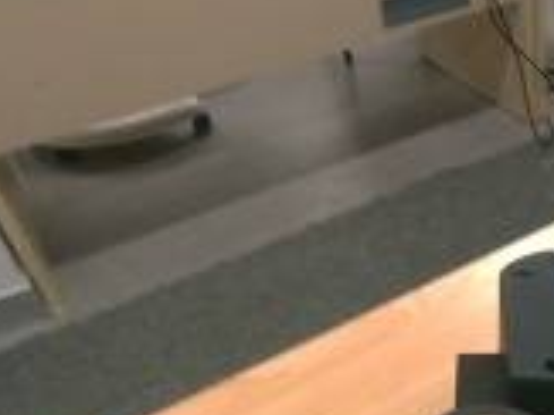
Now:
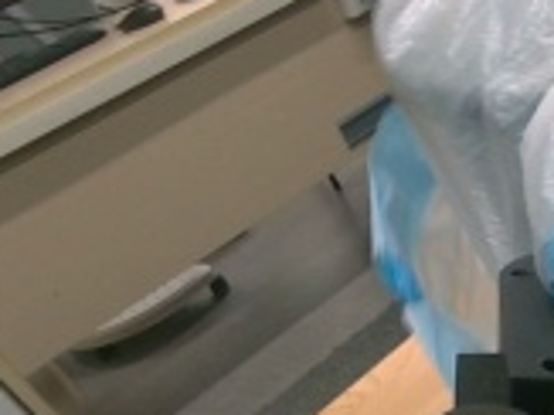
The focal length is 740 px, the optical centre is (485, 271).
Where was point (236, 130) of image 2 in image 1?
out of view
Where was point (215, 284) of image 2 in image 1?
[199, 120]
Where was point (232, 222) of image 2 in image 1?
[243, 65]
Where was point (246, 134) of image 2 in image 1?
out of view
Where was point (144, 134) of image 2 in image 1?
out of view
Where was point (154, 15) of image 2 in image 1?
out of view
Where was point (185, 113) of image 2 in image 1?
out of view
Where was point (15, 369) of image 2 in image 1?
out of view
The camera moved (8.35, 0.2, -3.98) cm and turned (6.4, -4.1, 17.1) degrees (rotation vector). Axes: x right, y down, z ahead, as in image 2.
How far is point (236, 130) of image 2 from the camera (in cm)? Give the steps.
Match in image 1: out of view, so can't triangulate
Depth by eye ~ 144.9 cm
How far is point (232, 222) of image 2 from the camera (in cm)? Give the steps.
Match in image 1: (243, 65)
Lens distortion: small
Corrected for the turn = (243, 65) rotated by (-6.4, 4.1, -17.1) degrees = (268, 223)
Disparity in x = 268 - 232 = 36 px
Pixels from centre = 268 - 485 = -217 px
Depth = (focal length * move right - pixels from centre * move ahead) / disparity = (740 * 8.35 - (-217) * (-3.98)) / 36 = (6179 - 863.66) / 36 = 5315.34 / 36 = 147.6 cm
